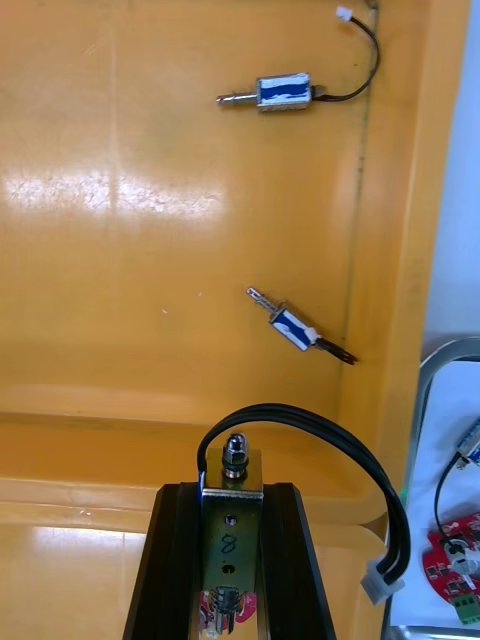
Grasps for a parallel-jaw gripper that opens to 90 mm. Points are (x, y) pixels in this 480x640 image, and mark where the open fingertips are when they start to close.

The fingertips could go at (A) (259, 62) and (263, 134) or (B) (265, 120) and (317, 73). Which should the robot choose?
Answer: A

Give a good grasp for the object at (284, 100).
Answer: [[262, 64], [262, 132]]

